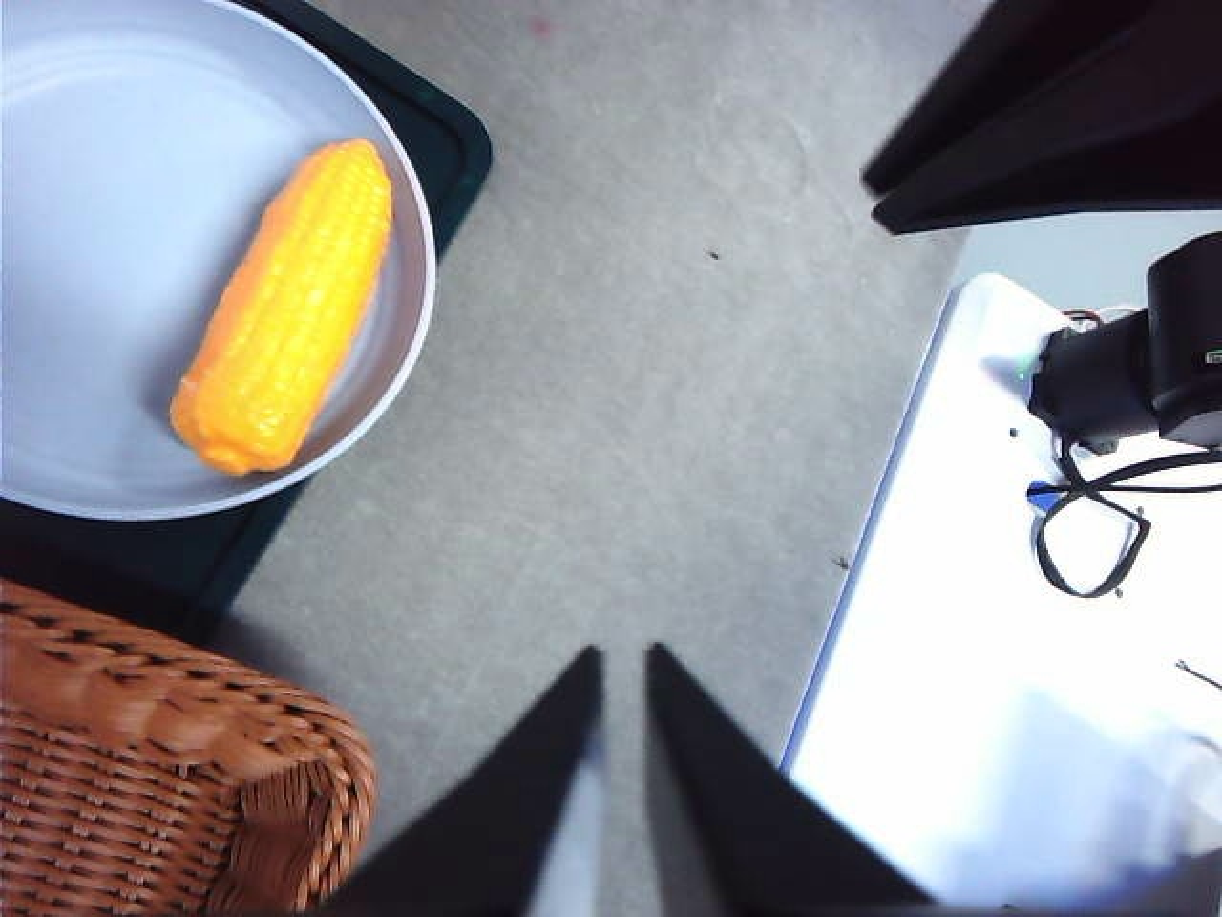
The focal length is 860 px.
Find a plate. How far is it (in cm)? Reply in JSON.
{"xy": [159, 119], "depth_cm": 34.8}
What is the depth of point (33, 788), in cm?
29.0
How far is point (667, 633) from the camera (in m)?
0.388
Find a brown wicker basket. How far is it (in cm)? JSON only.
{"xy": [176, 782], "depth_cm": 30.3}
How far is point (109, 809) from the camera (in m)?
0.297
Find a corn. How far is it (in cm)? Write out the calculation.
Pixel: (291, 310)
Opposite edges: (213, 467), (373, 146)
Apparent size = sqrt((373 - 213)^2 + (467 - 146)^2) = 359 px
Real size: about 14.0 cm
Distance = focal length * real size / apparent size = 860 * 14.0 / 359 = 33.5 cm
